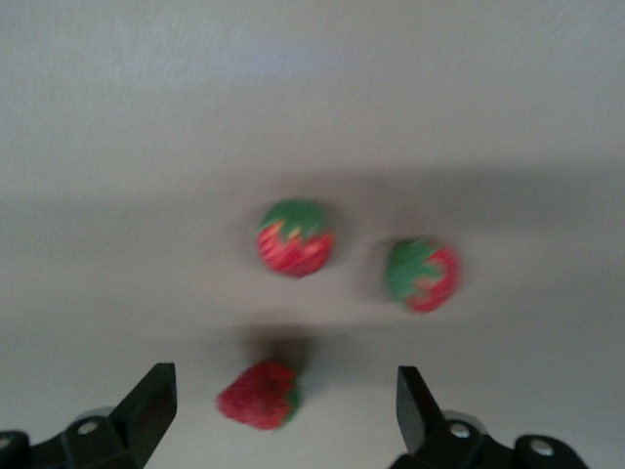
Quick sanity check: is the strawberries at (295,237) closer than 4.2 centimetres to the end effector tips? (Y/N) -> N
